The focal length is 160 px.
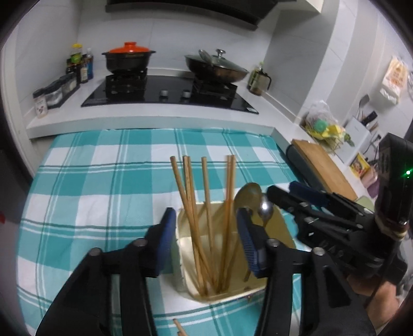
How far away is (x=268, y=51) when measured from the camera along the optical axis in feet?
2.692

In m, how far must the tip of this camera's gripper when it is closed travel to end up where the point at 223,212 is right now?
0.103

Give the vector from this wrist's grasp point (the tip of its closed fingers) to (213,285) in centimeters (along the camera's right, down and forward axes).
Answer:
(1.4, 15.8, 8.9)

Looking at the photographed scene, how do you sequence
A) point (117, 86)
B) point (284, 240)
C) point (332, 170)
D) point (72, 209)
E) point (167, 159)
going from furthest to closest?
1. point (117, 86)
2. point (332, 170)
3. point (167, 159)
4. point (72, 209)
5. point (284, 240)

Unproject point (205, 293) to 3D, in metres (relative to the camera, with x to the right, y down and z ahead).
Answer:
(0.000, 0.204, 0.211)

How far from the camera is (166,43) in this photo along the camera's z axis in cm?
69.5

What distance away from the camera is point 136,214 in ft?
0.955

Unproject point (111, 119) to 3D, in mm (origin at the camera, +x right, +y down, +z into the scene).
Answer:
(-290, -161, 415)

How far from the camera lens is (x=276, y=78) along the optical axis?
0.819 meters

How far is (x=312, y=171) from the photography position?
0.444 metres

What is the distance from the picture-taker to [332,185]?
395 millimetres

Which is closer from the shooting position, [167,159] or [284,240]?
[284,240]

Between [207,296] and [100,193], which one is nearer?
[207,296]

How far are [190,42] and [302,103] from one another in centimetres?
73.2

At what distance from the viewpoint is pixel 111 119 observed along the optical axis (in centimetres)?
41.6

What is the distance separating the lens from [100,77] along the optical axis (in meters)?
0.674

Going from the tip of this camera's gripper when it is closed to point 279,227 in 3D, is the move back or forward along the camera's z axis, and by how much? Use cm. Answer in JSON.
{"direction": "forward", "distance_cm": 8.4}

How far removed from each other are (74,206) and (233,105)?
2.206 ft

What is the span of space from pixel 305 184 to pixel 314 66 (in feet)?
2.015

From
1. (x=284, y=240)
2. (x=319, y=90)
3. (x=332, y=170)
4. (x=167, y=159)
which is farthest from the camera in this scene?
(x=319, y=90)

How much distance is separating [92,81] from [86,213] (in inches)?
31.32

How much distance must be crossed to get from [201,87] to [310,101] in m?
0.576

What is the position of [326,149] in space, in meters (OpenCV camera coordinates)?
(0.620, -0.109, 0.641)

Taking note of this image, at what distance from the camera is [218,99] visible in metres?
0.662

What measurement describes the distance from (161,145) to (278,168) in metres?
0.392

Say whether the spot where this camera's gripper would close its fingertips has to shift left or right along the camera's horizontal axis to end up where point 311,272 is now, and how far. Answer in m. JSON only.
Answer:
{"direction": "right", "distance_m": 0.056}

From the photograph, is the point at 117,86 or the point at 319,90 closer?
the point at 117,86
